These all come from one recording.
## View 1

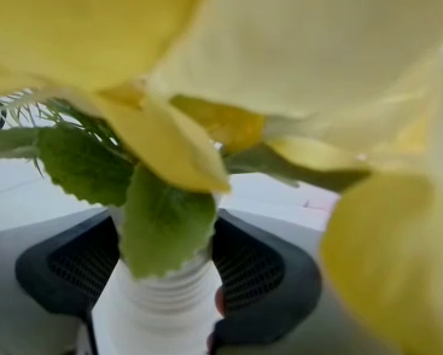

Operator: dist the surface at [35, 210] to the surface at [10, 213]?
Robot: 60 mm
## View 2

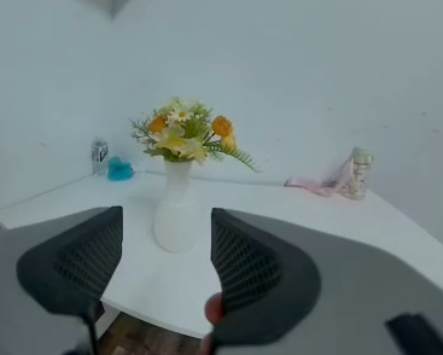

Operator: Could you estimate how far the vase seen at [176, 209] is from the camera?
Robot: 358 mm
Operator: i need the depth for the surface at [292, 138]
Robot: 716 mm
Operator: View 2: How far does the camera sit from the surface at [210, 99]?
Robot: 689 mm
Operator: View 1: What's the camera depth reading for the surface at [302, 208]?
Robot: 596 mm
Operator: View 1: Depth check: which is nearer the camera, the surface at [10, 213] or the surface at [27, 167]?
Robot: The surface at [10, 213]
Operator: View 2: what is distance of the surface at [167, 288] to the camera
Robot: 296 mm
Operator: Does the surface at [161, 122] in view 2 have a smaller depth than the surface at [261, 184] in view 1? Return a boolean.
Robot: True
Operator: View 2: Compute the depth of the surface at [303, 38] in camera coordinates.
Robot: 582 mm
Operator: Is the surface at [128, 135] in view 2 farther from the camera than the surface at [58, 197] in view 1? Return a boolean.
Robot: True
